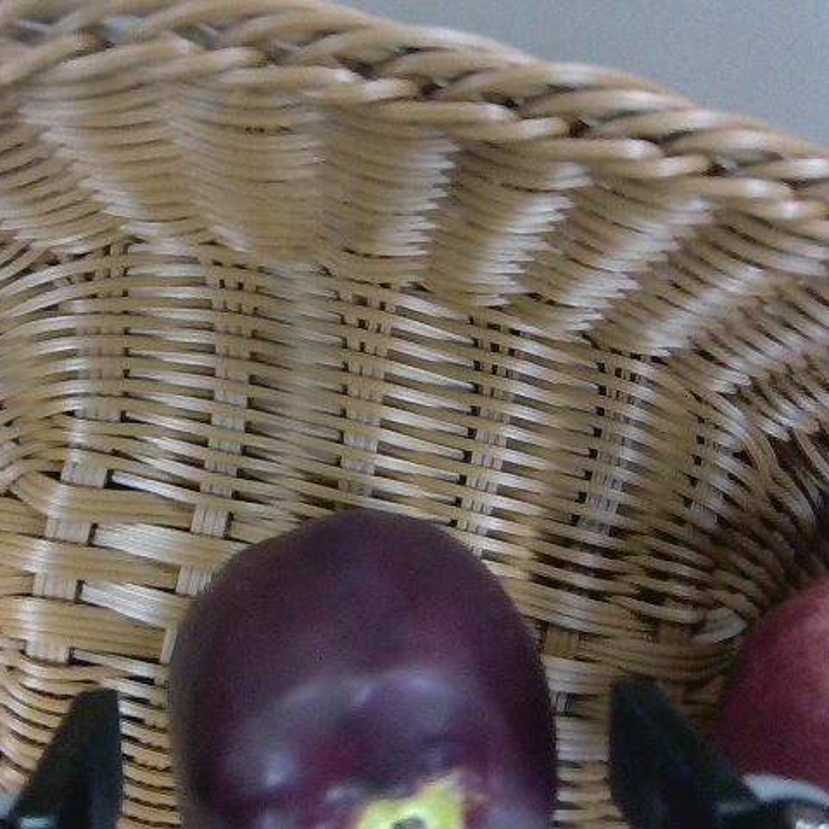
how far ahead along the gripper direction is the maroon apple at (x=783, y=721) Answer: 7 millimeters
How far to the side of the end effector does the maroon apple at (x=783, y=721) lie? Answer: right by 89 millimeters
